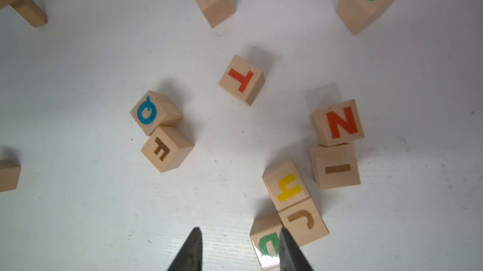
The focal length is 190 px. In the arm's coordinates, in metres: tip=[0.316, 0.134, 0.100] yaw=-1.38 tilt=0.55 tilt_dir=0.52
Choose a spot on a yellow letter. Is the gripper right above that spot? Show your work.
Yellow letter: at (287, 187)
Where the gripper would land: (260, 192)
Error right in the image ~ 0.025 m
Error up in the image ~ 0.012 m
Image right, in the arm's axes = (cos(yaw), sin(yaw)) = (cos(-1.38), sin(-1.38)) = (0.190, -0.982)
Image up, in the arm's axes = (-sin(yaw), cos(yaw)) = (0.982, 0.190)
Move = error right * image right + error up * image up = 0.025 * (0.190, -0.982) + 0.012 * (0.982, 0.190) = (0.017, -0.022) m
Target = tip + move = (0.316, 0.134) + (0.017, -0.022) = (0.333, 0.112) m
Length of the move = sqrt(0.017**2 + (-0.022)**2) = 0.028 m
Lined up (within 0.02 m)? 0.028 >= 0.02, so no
